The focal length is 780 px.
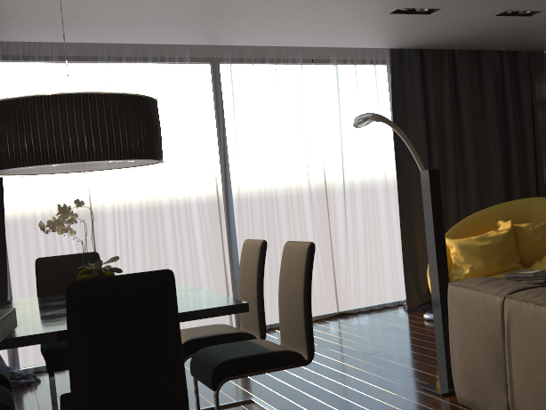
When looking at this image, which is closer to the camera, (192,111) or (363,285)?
(192,111)

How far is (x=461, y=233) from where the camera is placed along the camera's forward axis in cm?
644

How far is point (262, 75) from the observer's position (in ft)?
24.0

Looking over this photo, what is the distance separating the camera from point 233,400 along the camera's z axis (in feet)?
15.6

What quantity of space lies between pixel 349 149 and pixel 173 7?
2828 millimetres

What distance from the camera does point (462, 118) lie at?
7766 millimetres

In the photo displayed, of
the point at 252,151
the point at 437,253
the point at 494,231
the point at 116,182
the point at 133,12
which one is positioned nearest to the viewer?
the point at 437,253

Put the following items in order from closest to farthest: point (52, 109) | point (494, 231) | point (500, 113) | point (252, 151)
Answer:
1. point (52, 109)
2. point (494, 231)
3. point (252, 151)
4. point (500, 113)

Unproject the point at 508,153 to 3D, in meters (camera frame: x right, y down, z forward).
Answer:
(2.48, -0.55, 8.07)

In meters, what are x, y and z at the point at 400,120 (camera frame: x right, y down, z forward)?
(1.24, -0.82, 7.50)

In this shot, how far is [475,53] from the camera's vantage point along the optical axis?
7.94m

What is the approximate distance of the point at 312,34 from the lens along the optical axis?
6.41 meters

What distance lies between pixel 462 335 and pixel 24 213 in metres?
3.91

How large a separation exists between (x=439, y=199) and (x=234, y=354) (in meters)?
1.54

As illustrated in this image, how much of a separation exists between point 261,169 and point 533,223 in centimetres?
252

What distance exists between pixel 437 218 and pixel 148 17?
8.17 ft

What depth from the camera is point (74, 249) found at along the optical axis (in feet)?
21.4

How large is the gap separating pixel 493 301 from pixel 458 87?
463 centimetres

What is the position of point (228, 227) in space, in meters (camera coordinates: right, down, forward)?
(-0.39, 0.20, 7.11)

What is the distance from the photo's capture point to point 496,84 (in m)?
8.07

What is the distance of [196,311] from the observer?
324cm

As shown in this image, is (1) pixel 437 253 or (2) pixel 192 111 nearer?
(1) pixel 437 253

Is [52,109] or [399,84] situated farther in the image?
[399,84]
